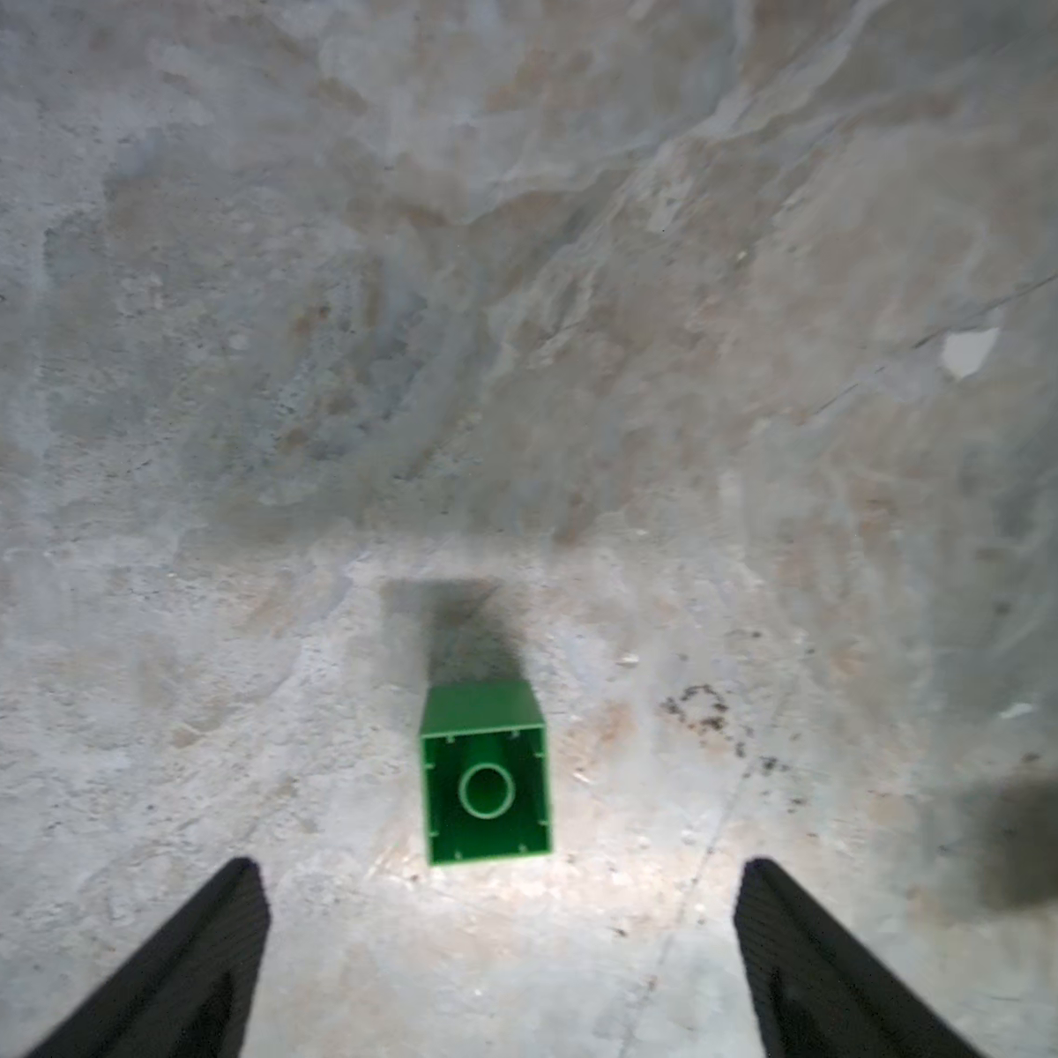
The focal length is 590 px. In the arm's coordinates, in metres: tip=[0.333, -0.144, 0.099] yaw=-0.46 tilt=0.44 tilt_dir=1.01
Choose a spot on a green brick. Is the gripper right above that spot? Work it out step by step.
Green brick: pixel (485, 729)
Going straight down, the gripper lands at: (490, 744)
Error right in the picture ≈ -0.001 m
Error up in the picture ≈ 0.005 m
Picture right, in the arm's axes = (cos(yaw), sin(yaw)) = (cos(-0.46), sin(-0.46)) = (0.896, -0.444)
Picture up, in the arm's axes = (-sin(yaw), cos(yaw)) = (0.444, 0.896)
Move = error right × picture right + error up × picture up = -0.001 × (0.896, -0.444) + 0.005 × (0.444, 0.896) = (0.001, 0.005) m
Target = tip + move = (0.333, -0.144) + (0.001, 0.005) = (0.334, -0.139) m
Distance to move = √(0.001² + 0.005²) = 0.005 m
Lined up (within 0.02 m)? 0.005 < 0.02, so yes
